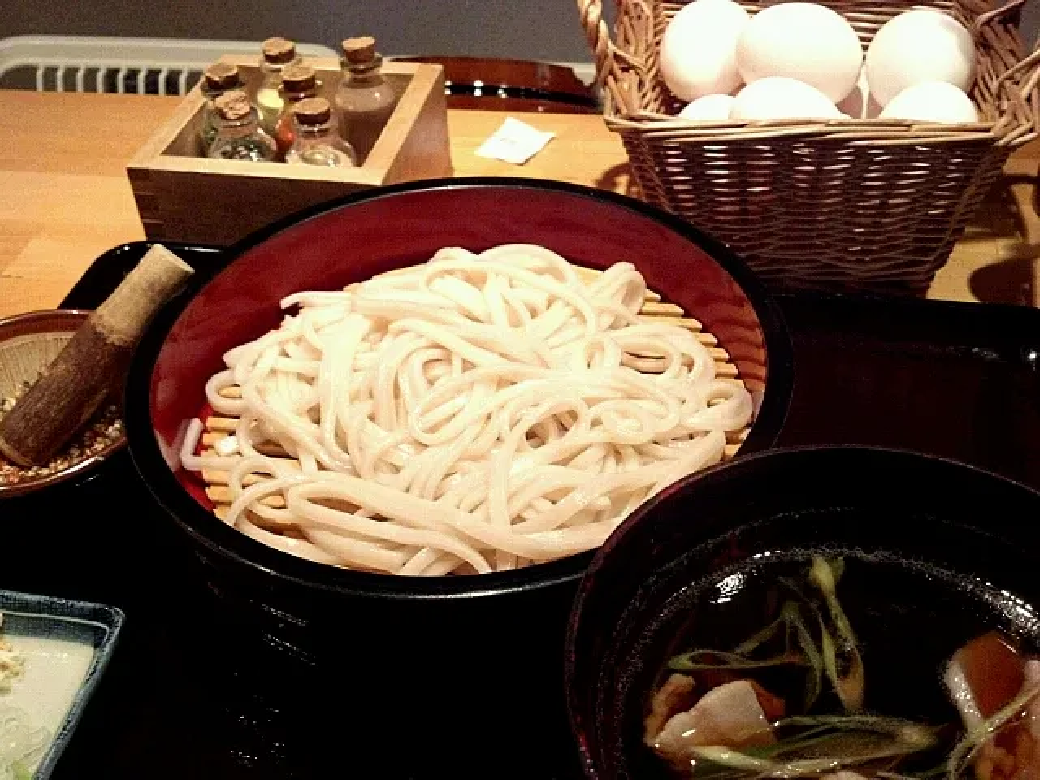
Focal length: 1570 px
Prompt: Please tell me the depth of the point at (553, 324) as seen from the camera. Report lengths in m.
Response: 0.61 metres

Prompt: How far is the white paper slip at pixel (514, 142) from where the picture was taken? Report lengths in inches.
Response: 31 inches

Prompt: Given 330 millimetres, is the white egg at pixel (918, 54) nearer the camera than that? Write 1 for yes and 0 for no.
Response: 0

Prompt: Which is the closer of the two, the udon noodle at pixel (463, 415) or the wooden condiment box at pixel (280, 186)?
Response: The udon noodle

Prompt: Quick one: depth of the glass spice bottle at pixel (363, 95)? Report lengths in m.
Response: 0.73 metres

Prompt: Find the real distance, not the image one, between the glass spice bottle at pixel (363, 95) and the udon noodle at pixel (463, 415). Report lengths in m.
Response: 0.22 metres

